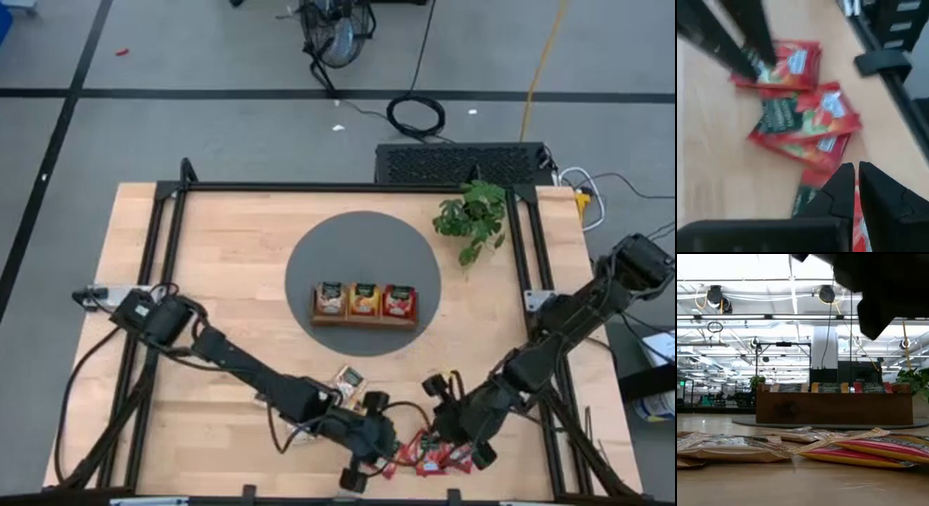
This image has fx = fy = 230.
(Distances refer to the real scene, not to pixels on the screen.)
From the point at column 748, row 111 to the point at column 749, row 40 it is 0.084 m.
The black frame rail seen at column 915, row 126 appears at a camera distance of 0.192 m.
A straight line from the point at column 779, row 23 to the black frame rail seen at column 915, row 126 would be 0.192 m long.
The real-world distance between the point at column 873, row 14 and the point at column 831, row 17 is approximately 0.182 m.
